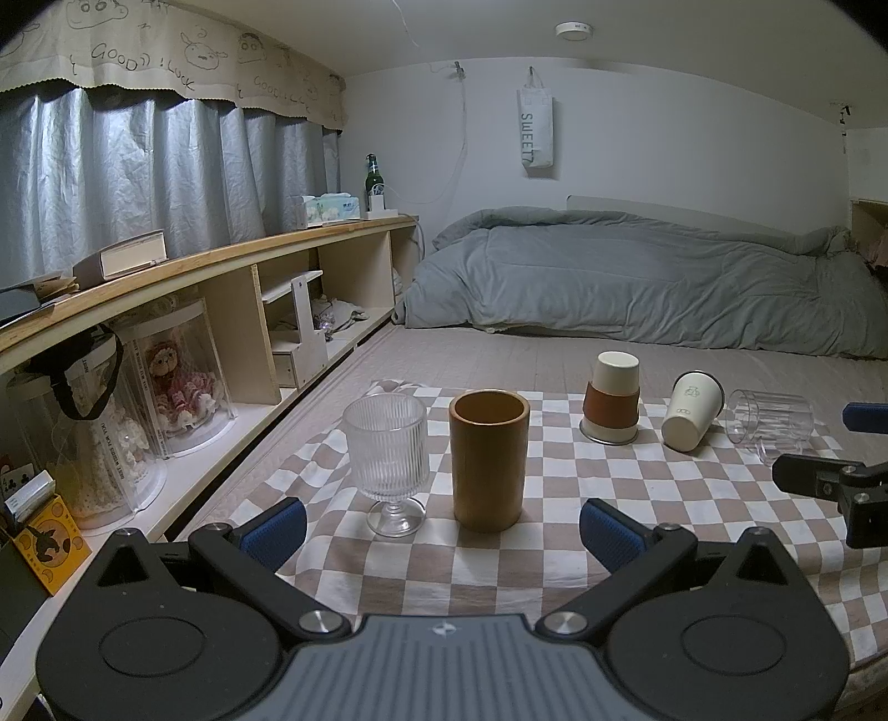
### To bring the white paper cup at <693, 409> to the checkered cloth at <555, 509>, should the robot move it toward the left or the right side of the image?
left

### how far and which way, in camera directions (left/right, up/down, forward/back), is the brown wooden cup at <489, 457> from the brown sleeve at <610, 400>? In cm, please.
17.1 cm to the left / 5.1 cm down / 14.8 cm back

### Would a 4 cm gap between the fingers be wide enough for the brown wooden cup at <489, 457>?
no

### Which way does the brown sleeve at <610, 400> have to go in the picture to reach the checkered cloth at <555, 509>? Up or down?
down

